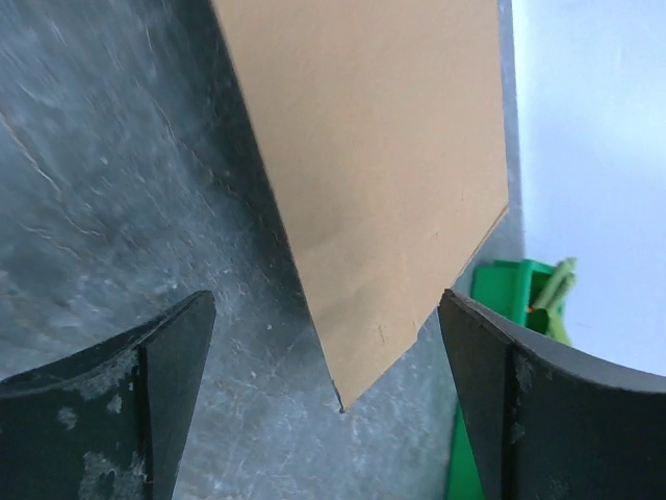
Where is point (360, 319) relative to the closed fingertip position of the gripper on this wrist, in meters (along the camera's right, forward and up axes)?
(0.016, 0.037, -0.013)

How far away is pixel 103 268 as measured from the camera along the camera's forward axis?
0.504 feet

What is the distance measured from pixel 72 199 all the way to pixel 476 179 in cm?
23.1

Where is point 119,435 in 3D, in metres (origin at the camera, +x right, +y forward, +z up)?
(-0.044, 0.083, -0.038)

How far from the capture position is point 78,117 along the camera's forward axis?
0.467 feet

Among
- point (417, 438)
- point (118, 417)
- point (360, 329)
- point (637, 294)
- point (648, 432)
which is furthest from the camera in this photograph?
point (637, 294)

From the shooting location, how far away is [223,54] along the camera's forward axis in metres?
0.18

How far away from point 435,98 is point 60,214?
18.1 centimetres

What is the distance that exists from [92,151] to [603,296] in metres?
0.73

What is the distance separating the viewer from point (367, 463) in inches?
12.63

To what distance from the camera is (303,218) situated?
0.15 metres

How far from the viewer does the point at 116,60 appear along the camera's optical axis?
150mm

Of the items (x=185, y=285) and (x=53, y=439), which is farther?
(x=185, y=285)

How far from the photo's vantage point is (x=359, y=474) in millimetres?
312

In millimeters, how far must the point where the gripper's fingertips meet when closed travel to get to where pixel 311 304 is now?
14

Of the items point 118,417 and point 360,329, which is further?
point 360,329

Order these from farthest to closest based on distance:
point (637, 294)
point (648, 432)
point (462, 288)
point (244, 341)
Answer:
point (637, 294)
point (462, 288)
point (244, 341)
point (648, 432)

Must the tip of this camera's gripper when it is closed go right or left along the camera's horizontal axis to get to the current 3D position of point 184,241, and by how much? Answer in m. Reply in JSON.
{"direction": "left", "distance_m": 0.062}

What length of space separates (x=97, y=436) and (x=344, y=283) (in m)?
0.11

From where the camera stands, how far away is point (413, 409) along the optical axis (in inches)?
14.84

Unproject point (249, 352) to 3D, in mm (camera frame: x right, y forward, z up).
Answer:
(-43, 214, -54)

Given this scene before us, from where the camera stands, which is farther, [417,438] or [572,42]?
[572,42]

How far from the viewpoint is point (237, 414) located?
212 mm

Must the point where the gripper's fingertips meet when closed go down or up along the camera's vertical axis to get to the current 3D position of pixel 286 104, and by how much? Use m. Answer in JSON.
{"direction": "up", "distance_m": 0.069}

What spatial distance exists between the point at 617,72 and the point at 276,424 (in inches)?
21.76

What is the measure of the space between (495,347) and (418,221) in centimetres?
12.1

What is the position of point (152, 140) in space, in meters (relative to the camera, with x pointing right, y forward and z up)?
(-0.072, 0.164, 0.045)
